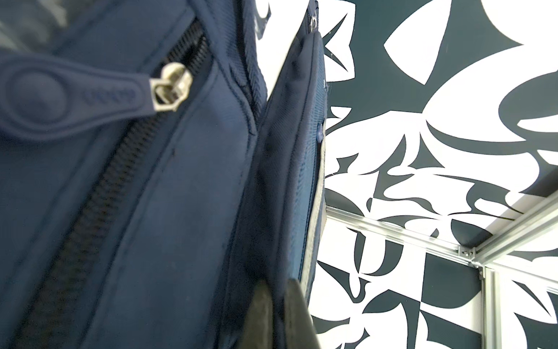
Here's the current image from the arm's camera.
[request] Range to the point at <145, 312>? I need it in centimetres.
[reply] 6.5 cm
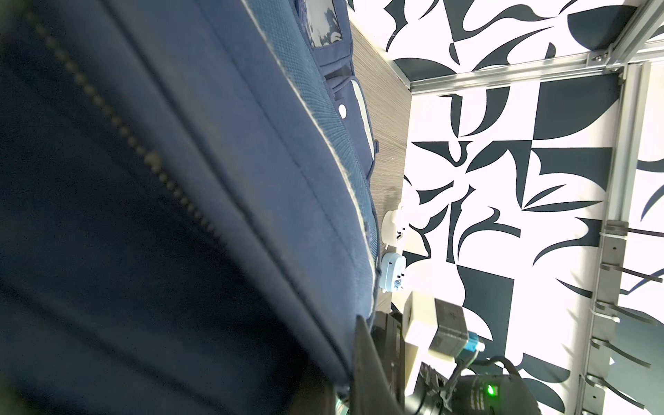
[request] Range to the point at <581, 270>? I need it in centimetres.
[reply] 51.6 cm
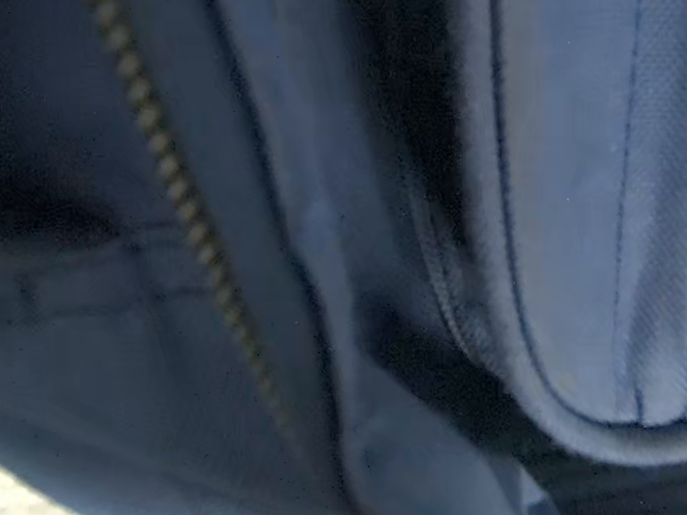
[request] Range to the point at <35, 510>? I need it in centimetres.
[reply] 15.0 cm
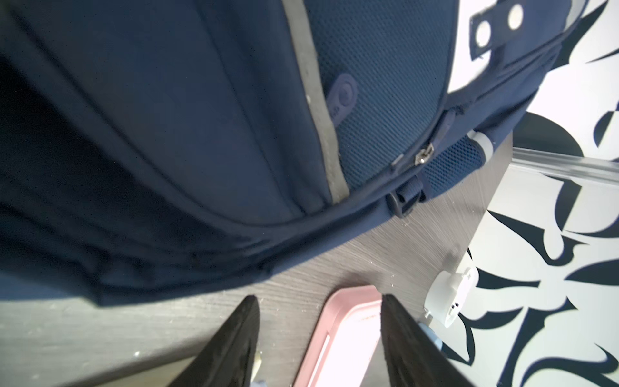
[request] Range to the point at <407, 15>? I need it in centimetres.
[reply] 9.3 cm
